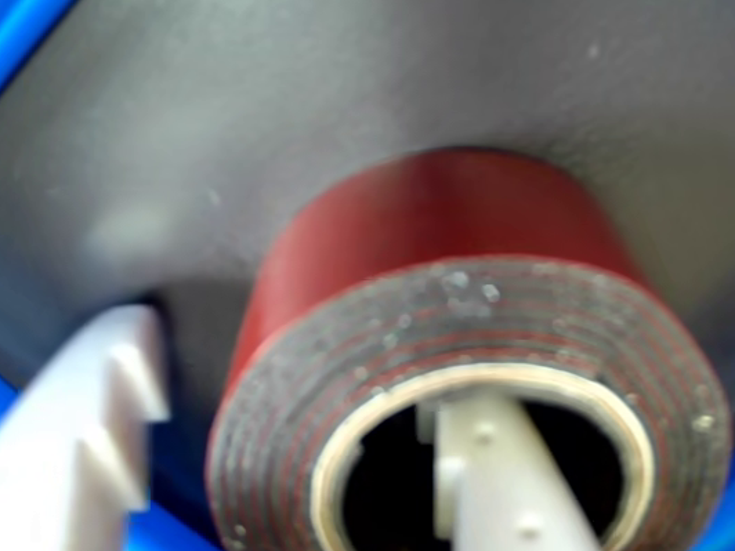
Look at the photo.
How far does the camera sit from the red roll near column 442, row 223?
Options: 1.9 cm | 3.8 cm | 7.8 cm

7.8 cm

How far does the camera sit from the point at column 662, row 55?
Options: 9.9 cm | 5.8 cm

9.9 cm

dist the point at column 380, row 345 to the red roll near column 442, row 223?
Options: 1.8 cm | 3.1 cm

3.1 cm

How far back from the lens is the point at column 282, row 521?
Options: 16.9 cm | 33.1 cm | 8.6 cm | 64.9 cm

8.6 cm

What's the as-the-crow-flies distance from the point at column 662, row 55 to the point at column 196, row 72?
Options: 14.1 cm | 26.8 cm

14.1 cm

